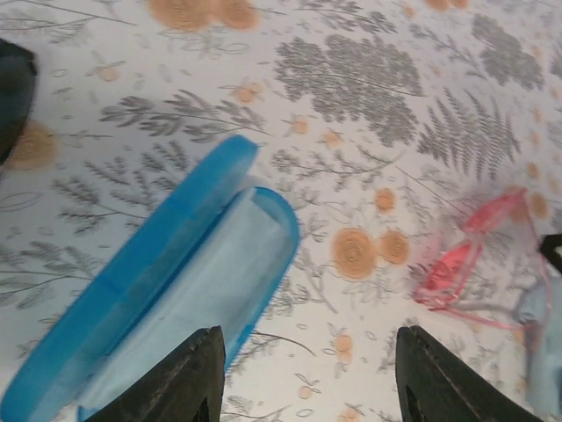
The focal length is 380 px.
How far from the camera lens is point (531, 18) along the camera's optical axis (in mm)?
475

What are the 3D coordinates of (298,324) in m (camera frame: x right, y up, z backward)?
(0.012, -0.077, -0.257)

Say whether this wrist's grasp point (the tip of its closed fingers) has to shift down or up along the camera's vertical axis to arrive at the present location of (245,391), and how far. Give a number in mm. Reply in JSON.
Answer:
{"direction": "down", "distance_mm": 77}

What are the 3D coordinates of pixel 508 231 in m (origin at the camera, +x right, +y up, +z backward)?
(0.229, -0.021, -0.367)

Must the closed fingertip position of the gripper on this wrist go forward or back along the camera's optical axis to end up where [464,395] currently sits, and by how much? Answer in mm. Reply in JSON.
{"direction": "back", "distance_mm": 37}

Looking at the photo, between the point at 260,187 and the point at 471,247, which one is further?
the point at 471,247

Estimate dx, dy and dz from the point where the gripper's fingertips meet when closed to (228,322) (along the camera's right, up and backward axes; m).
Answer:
(-0.039, -0.034, -0.141)

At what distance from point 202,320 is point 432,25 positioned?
1.193 ft

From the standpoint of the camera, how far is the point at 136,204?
0.232 meters

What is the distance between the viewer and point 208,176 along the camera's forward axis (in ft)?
0.576

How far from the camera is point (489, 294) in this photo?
0.338 m

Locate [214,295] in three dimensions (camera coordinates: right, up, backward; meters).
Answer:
(-0.040, -0.052, -0.237)

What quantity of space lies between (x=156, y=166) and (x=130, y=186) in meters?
0.020

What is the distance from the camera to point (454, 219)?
0.339 m

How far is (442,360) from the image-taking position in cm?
7.0

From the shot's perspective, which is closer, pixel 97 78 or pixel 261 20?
pixel 97 78

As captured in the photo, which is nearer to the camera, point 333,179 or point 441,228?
point 333,179

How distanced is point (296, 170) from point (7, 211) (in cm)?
17.5

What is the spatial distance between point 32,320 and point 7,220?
0.054 metres

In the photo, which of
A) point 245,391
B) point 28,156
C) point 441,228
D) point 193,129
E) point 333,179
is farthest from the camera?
point 441,228

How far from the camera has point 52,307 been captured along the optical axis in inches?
8.04

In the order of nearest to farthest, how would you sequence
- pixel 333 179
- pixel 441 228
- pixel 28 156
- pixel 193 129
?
1. pixel 28 156
2. pixel 193 129
3. pixel 333 179
4. pixel 441 228

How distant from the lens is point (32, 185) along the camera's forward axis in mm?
212

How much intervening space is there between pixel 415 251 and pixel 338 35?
197 millimetres

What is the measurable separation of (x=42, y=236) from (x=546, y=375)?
42.0cm

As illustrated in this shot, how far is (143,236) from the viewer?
0.524 ft

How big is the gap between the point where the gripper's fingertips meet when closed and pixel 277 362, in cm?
16.4
